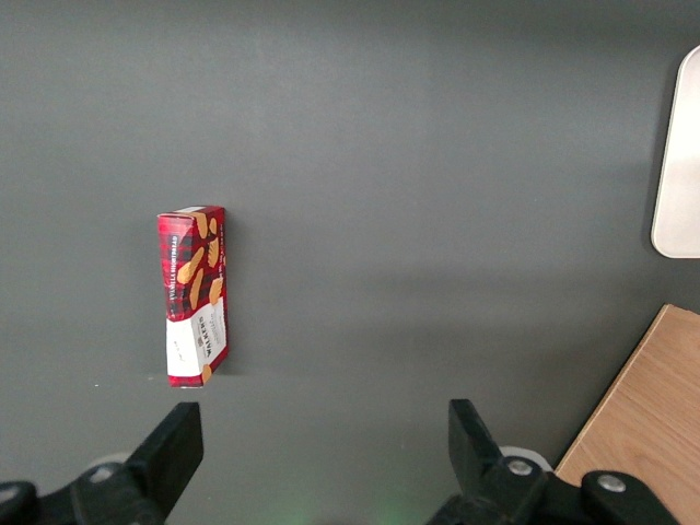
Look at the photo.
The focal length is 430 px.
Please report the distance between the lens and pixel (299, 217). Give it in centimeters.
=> The camera is 53.9cm from pixel (299, 217).
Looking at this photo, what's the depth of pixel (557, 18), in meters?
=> Roughly 0.488m from the viewpoint.
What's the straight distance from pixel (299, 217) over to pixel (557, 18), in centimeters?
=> 38.2cm
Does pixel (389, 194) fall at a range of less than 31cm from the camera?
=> no
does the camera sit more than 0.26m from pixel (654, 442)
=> yes
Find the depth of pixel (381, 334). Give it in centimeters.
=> I'd estimate 57.8cm.
